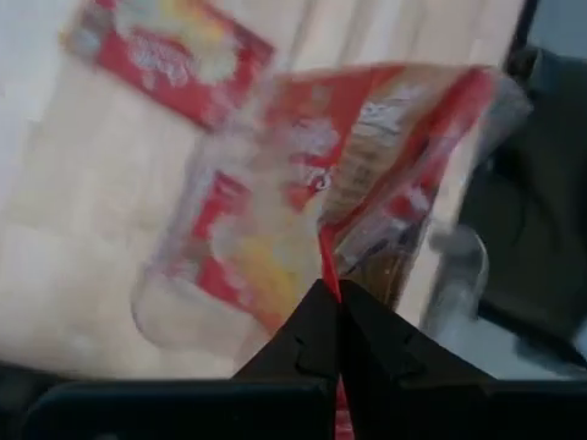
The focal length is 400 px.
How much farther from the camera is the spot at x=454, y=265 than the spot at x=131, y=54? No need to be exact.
Behind the spot at x=131, y=54, at a greater camera distance, sits the spot at x=454, y=265, by 9 centimetres.
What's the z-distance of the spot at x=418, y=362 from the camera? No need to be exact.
The camera sees the spot at x=418, y=362 at a depth of 6 centimetres.
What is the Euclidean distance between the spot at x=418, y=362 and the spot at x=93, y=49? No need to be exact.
As the crow flies, the spot at x=418, y=362 to the spot at x=93, y=49 is 39 centimetres.
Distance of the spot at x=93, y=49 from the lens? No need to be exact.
The spot at x=93, y=49 lies at roughly 35 centimetres from the camera.
